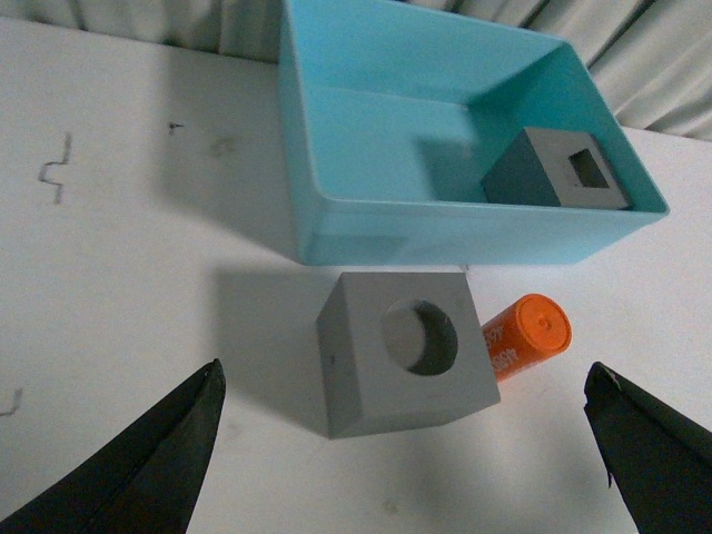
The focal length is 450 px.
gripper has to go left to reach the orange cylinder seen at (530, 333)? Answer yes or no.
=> no
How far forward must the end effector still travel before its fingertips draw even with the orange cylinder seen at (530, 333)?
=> 15.8 centimetres
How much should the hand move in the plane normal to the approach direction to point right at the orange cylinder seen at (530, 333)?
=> 10.7 centimetres to the right and 11.2 centimetres down
